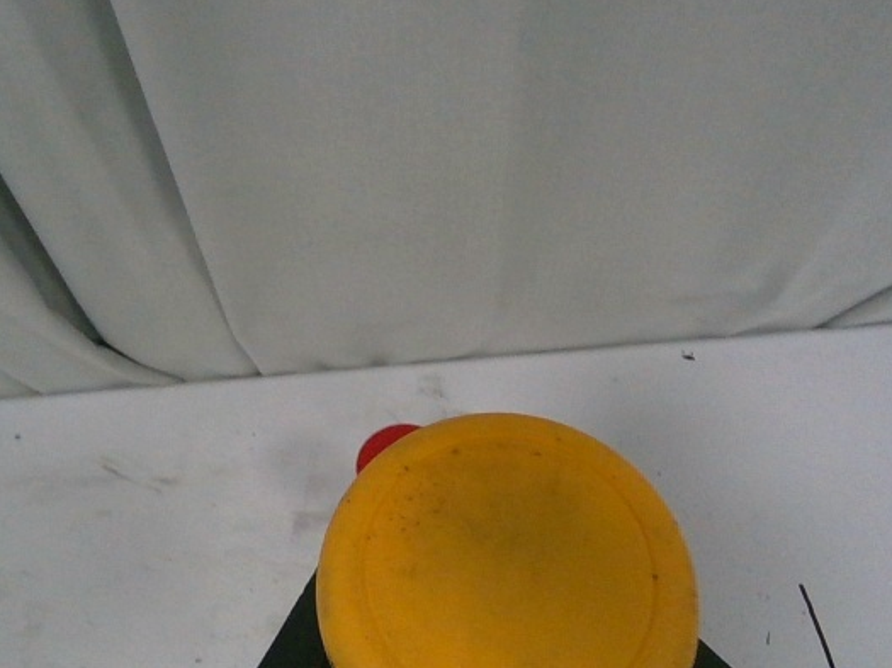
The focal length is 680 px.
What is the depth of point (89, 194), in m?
0.268
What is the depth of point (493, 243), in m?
0.302
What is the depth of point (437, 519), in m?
0.069
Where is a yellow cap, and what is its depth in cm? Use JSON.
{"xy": [508, 583], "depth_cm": 6.6}
